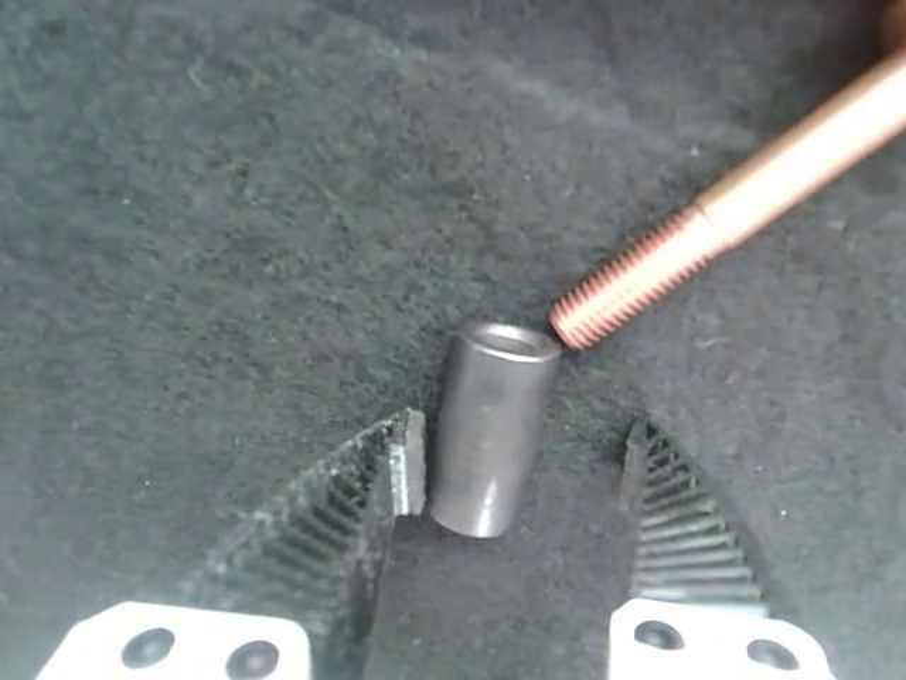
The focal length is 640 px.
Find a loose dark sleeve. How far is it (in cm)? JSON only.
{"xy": [493, 425], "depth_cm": 11.1}
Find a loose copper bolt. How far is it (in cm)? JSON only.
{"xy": [715, 227], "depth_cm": 10.3}
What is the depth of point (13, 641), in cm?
14.5
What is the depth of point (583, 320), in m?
0.11
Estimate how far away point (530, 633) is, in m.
0.14
